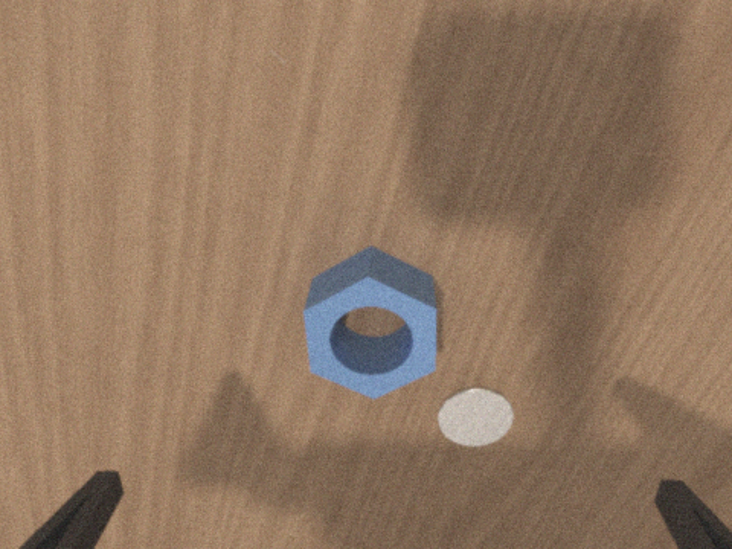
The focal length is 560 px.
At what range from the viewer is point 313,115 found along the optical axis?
0.426ft

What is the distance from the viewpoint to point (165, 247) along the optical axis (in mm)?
148

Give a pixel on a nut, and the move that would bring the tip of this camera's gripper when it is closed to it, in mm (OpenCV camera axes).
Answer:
(366,353), offset (-4, -19, 46)

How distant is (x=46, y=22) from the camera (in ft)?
0.404

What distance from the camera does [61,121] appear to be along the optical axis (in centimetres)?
13.4

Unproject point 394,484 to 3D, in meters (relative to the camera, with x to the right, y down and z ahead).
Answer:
(0.010, 0.070, 0.188)

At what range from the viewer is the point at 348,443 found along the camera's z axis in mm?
179

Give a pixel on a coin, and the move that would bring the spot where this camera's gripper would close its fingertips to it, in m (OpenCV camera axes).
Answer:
[475,415], offset (0.029, 0.003, 0.063)

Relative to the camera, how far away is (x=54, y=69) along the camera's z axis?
12.8 cm

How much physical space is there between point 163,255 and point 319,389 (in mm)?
59

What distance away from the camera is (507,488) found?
0.186 metres

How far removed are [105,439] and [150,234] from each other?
0.258 ft

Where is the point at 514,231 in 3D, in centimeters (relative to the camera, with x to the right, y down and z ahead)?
(3.8, -1.1, 14.1)

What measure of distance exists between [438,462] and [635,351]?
0.232 ft

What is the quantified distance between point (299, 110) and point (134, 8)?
0.130 feet

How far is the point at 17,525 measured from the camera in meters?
0.206
